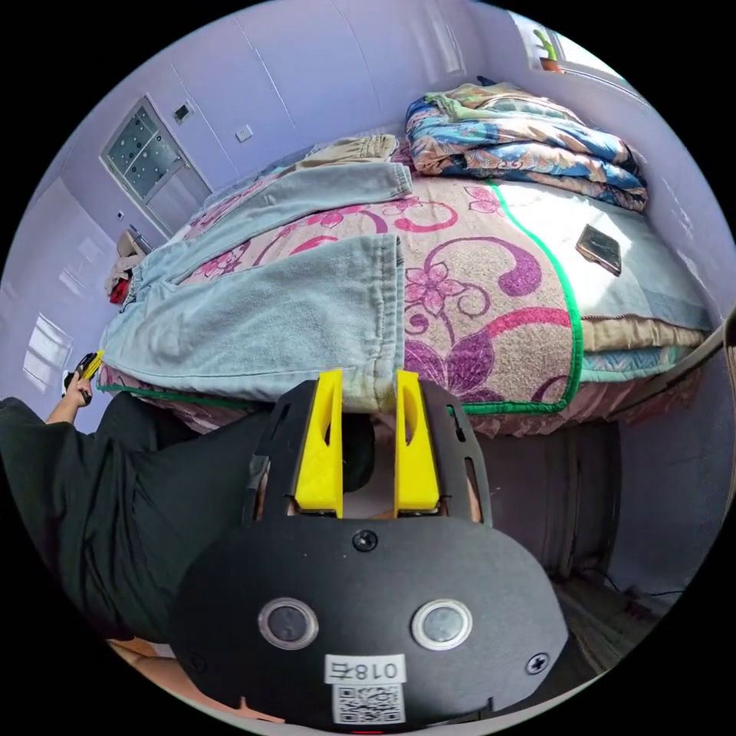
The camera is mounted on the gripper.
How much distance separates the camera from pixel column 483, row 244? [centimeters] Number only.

22.8

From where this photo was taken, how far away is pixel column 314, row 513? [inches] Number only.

2.4

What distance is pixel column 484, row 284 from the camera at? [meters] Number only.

0.207

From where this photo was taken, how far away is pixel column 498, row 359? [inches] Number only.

7.8

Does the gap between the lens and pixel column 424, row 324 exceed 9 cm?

yes

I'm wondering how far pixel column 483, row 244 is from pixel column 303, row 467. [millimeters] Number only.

307

